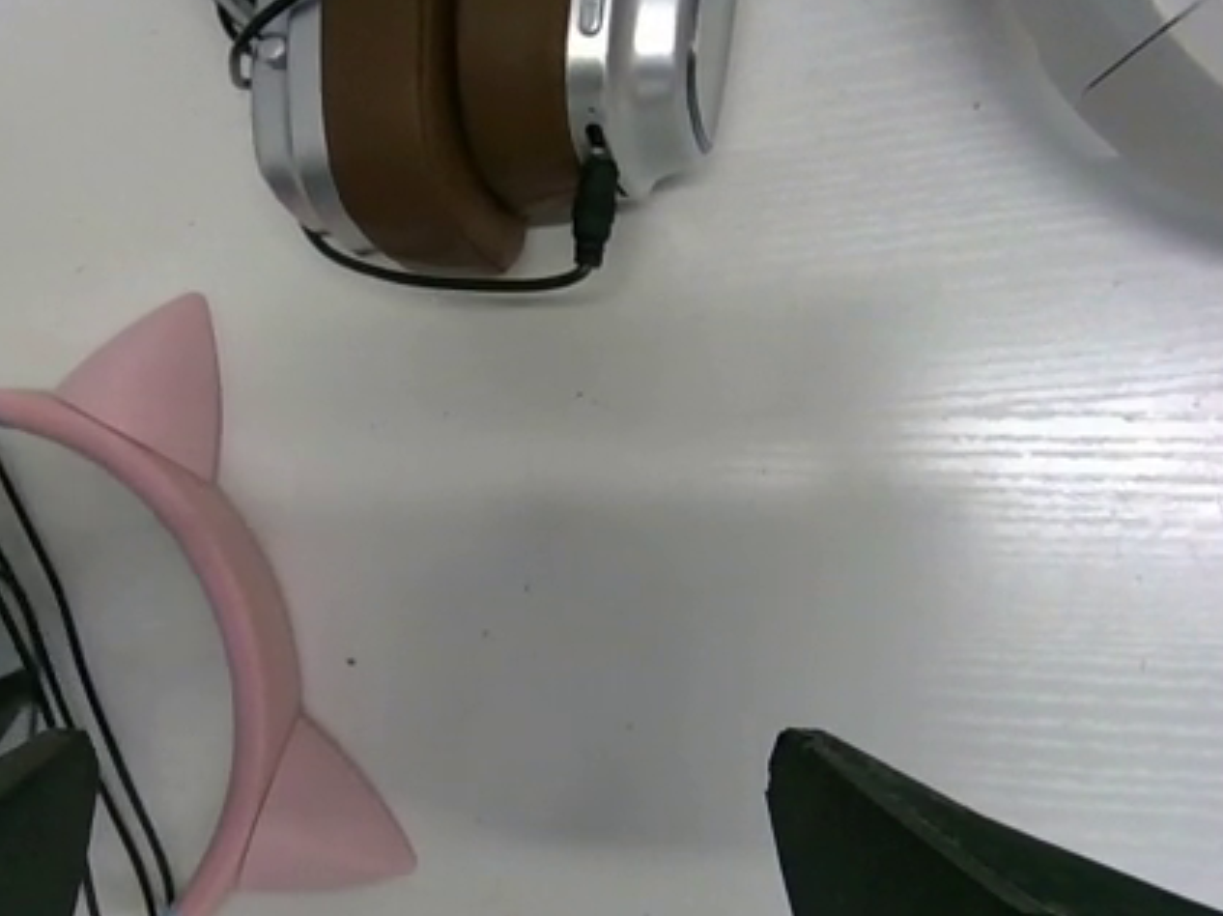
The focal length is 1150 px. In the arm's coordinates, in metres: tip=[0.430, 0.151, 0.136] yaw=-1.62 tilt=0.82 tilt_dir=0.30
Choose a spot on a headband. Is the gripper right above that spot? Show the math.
Headband: at (244, 618)
Where the gripper would land: (638, 620)
Offset right in the picture ~ -0.102 m
Offset up in the picture ~ -0.001 m
Picture right, in the arm's axes = (cos(yaw), sin(yaw)) = (cos(-1.62), sin(-1.62)) = (-0.049, -0.999)
Picture up, in the arm's axes = (-sin(yaw), cos(yaw)) = (0.999, -0.049)
Move = offset right * picture right + offset up * picture up = -0.102 * (-0.049, -0.999) + (-0.001) * (0.999, -0.049) = (0.004, 0.102) m
Target = tip + move = (0.430, 0.151) + (0.004, 0.102) = (0.434, 0.253) m
Distance to move = sqrt(0.004**2 + 0.102**2) = 0.102 m
Lined up (within 0.02 m)? 0.102 >= 0.02, so no
